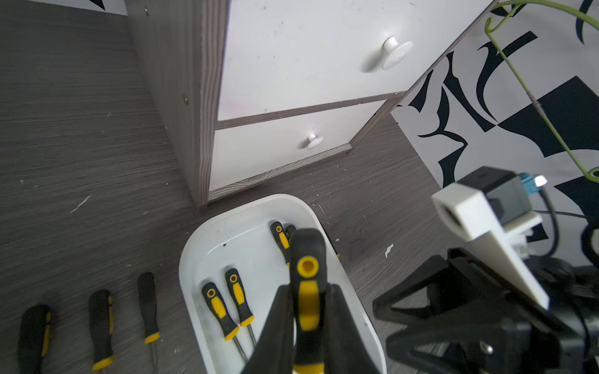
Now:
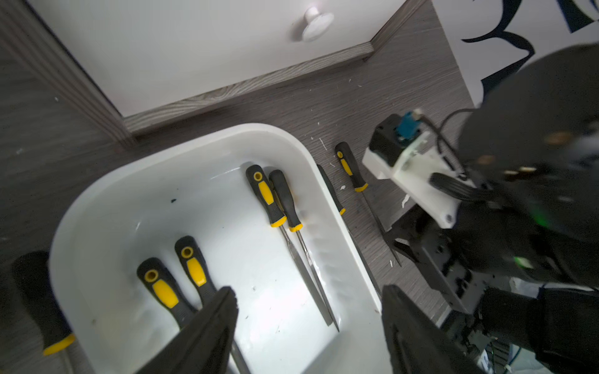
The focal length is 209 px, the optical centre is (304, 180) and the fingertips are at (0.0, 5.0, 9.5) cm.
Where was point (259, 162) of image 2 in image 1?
[280, 220]
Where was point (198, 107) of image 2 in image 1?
[244, 186]
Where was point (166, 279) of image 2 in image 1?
[219, 296]
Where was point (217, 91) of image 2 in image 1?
[255, 177]
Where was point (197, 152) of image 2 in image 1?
[243, 213]
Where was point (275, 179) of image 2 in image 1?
[290, 231]
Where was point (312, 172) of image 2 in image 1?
[317, 227]
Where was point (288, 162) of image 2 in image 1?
[299, 220]
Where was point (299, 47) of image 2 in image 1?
[304, 151]
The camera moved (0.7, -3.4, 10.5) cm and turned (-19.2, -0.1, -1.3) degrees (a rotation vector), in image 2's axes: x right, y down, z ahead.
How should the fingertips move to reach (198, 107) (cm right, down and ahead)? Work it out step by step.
Match in image 1: (244, 186)
Lens distortion: small
Corrected for the turn = (244, 186) rotated by (19.2, 0.1, 1.3) degrees = (242, 112)
Shift in x = 242 - 198 = 44 px
Pixels from centre = 242 - 304 = -62 px
Depth = (focal length · move right - pixels from centre · move ahead) / shift = (209 · 0.7 - (-62) · 10.5) / 44 = (146.3 - (-651)) / 44 = 797.3 / 44 = 18.1 cm
Right of the camera ≈ -9.2 cm
Down from the camera ≈ -5.9 cm
From the fingertips = (right, down, depth) - fingertips = (-9.2, -5.9, 18.1) - (0.0, 5.0, 9.5) = (-9.2, -10.9, 8.6) cm
Is that point where the fingertips would close? no
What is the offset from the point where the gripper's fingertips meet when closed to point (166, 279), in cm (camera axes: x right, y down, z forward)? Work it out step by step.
Match in image 1: (219, 296)
Lens distortion: small
Corrected for the turn = (219, 296) rotated by (19.2, 0.1, 1.3) degrees = (227, 215)
Shift in y = 215 - 279 = -64 px
Pixels from centre = 215 - 180 = 35 px
Depth = (focal length · move down - pixels from centre · move ahead) / shift = (209 · (-3.4) - 35 · 10.5) / (-64) = (-710.6 - 367.5) / (-64) = -1078.1 / (-64) = 16.8 cm
Right of the camera ≈ -11.1 cm
Down from the camera ≈ 7.5 cm
From the fingertips = (right, down, depth) - fingertips = (-11.1, 7.5, 16.8) - (0.0, 5.0, 9.5) = (-11.1, 2.5, 7.3) cm
Is that point where the fingertips would close? no
